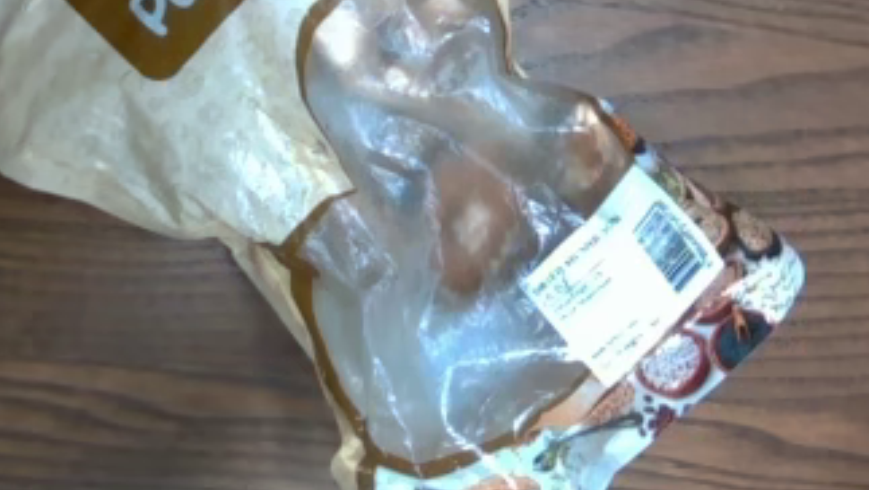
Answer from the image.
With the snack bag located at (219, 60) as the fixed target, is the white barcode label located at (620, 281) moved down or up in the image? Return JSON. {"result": "up"}
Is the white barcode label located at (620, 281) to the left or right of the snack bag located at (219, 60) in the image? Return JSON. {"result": "right"}
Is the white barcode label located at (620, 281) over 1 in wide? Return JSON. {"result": true}
